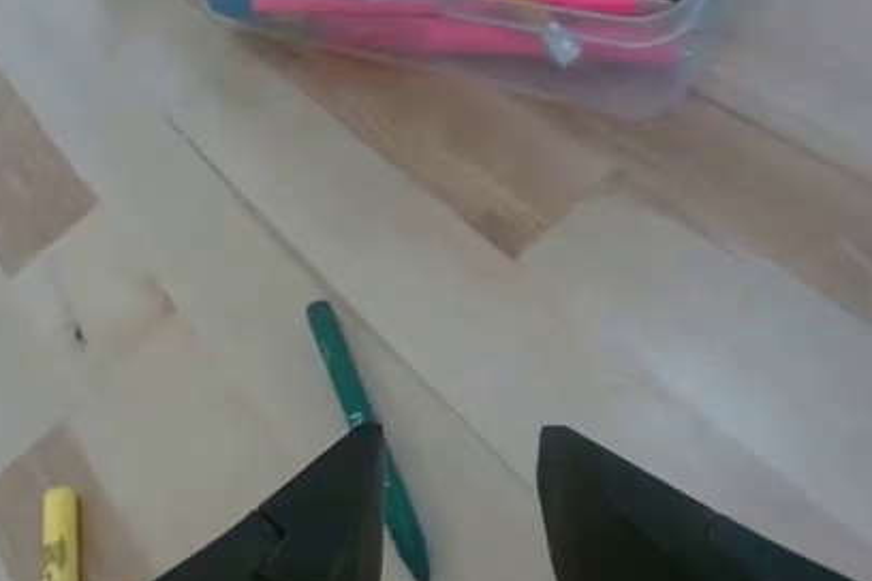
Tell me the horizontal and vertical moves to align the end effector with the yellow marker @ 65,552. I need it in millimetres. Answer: About 108 millimeters to the left and 75 millimeters down.
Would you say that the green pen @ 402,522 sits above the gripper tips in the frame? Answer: No.
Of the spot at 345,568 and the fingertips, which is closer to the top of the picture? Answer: The fingertips are nearer the top of the picture than the spot at 345,568.
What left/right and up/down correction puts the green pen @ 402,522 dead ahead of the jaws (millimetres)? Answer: Move the gripper 10 millimeters to the left and 53 millimeters down.
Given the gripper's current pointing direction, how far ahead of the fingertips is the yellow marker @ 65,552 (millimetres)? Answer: Still 70 millimeters.
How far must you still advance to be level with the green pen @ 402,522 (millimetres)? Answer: Approximately 55 millimeters.
